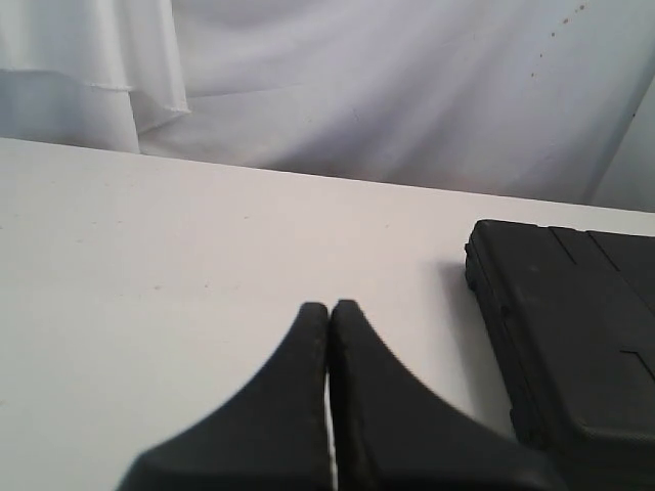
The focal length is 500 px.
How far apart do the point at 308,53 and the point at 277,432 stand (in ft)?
2.405

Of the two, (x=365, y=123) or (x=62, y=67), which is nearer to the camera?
(x=62, y=67)

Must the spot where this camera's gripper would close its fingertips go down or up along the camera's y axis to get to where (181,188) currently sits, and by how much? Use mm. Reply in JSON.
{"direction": "up", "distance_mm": 73}

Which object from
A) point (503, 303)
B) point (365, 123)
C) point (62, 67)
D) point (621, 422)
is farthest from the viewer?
point (365, 123)

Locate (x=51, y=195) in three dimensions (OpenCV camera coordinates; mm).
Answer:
(-305, -30, 567)

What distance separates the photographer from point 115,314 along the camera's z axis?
1.332ft

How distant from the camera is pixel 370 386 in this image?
3.08 inches

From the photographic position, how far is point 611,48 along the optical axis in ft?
2.461

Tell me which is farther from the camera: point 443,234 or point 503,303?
point 443,234

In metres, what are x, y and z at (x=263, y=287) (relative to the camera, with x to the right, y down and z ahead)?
(-0.056, 0.059, 0.452)

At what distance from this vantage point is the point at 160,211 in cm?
55.8

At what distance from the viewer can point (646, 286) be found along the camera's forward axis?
1.371 feet

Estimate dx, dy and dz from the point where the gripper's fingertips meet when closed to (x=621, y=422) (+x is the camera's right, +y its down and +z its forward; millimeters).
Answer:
(167, 82, 170)

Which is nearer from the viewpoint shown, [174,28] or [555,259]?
[555,259]

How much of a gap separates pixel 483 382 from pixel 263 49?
561 millimetres

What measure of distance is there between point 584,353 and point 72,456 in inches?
12.84

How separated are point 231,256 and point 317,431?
439 mm

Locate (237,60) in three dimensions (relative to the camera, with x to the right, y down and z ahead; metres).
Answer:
(-0.130, -0.241, 0.750)

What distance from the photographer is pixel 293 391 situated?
0.251ft

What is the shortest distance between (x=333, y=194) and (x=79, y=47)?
39.6 cm

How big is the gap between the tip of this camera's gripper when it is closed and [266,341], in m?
0.286

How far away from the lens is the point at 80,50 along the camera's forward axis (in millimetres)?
683

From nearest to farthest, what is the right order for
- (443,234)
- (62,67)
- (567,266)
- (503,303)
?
(503,303) < (567,266) < (443,234) < (62,67)

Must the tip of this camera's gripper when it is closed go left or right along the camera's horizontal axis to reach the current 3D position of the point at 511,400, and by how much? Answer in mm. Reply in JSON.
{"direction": "right", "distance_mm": 128}

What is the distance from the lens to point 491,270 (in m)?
0.434

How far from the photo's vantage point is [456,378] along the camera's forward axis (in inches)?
14.88
